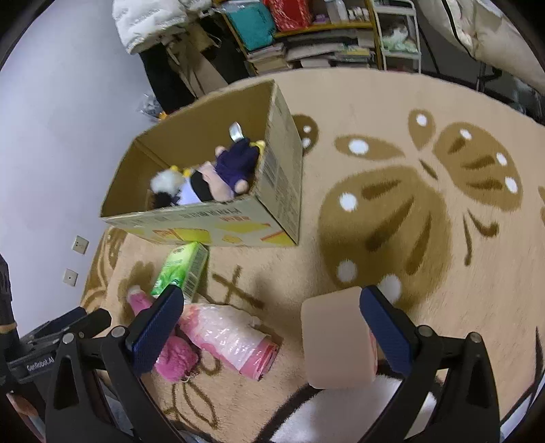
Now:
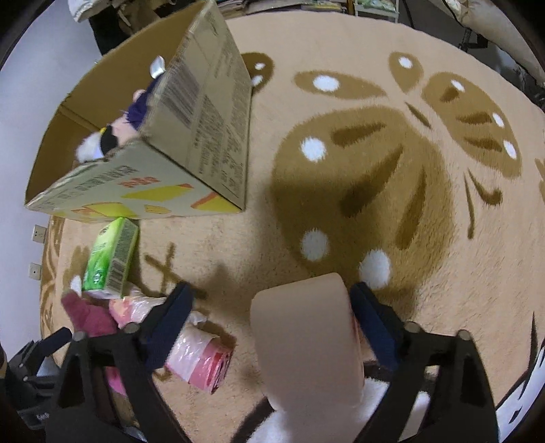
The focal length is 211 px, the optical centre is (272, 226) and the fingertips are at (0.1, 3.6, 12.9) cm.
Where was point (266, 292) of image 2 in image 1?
[311, 299]
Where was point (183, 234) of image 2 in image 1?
[249, 260]
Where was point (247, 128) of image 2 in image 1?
[300, 184]
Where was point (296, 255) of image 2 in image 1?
[333, 277]
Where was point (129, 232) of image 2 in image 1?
[201, 254]
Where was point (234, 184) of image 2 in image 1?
[293, 226]
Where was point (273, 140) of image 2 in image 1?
[319, 194]
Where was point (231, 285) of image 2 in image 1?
[283, 298]
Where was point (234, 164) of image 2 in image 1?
[293, 211]
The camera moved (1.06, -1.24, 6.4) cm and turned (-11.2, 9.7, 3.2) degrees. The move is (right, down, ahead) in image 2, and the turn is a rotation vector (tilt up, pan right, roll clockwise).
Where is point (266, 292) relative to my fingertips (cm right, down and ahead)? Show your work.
Same point in image 1: (311, 299)
Lens distortion: small
With the camera's turn undone = (311, 299) rotated by (11.2, -9.7, -3.2) degrees = (276, 253)
Shift in y = 253 - 292 = -39 px
Pixels from centre = 253 - 226 = 27 px
Depth = (focal length · move down - pixels from centre · move ahead) / shift = (211 · (-1.24) - 27 · 6.4) / (-39) = (-261.64 - 172.8) / (-39) = -434.44 / (-39) = 11.1 cm
Right of the camera ≈ -0.3 cm
Down from the camera ≈ 3.7 cm
Offset = (right, down, depth) - fingertips = (-0.3, 3.7, 11.1) - (0.1, 3.6, 12.9) = (-0.4, 0.1, -1.8) cm
Between the fingers? yes
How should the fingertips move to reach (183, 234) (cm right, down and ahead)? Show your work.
Same point in image 1: (249, 260)
Lens distortion: too large to triangulate
Estimated depth ≈ 16.9 cm
Right of the camera ≈ -7.6 cm
Down from the camera ≈ 0.8 cm
Offset = (right, down, depth) - fingertips = (-7.6, 0.8, 16.9) - (0.1, 3.6, 12.9) = (-7.7, -2.8, 4.0) cm
Between the fingers? no
